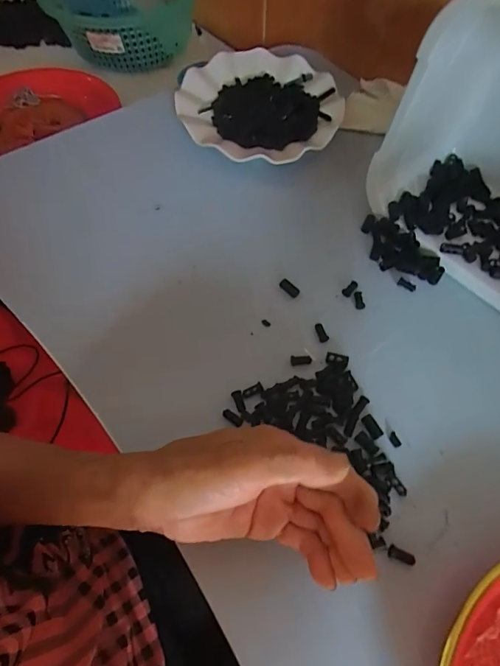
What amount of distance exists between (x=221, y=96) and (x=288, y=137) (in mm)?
103

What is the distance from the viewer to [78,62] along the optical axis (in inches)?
28.09

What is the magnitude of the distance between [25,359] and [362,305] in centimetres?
50.3

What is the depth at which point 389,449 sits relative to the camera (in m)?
0.302

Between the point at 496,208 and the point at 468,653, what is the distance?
37.5 cm

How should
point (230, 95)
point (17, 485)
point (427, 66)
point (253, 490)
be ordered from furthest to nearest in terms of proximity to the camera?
point (230, 95) > point (427, 66) > point (17, 485) > point (253, 490)

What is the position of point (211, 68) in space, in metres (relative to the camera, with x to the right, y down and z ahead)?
(-0.044, -0.303, 0.473)

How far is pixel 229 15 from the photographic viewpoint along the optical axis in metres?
0.786

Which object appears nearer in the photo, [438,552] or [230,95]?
[438,552]

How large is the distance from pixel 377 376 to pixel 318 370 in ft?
0.158

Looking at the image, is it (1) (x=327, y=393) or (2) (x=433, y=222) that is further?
(2) (x=433, y=222)

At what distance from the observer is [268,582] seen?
26.1 cm

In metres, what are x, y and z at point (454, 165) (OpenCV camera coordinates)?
(0.213, -0.175, 0.430)

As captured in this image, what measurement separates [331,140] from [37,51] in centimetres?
57.5

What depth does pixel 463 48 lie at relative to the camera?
0.310m

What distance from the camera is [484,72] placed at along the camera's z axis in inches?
13.63

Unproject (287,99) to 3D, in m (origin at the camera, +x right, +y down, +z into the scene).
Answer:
(0.042, -0.262, 0.462)

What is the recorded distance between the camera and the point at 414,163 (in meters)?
0.397

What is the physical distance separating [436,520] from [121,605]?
0.263 m

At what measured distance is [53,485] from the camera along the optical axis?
0.838 ft

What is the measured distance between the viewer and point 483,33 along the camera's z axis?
1.007ft

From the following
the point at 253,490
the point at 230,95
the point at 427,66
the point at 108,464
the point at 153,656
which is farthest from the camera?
the point at 230,95

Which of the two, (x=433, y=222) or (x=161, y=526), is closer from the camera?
(x=161, y=526)
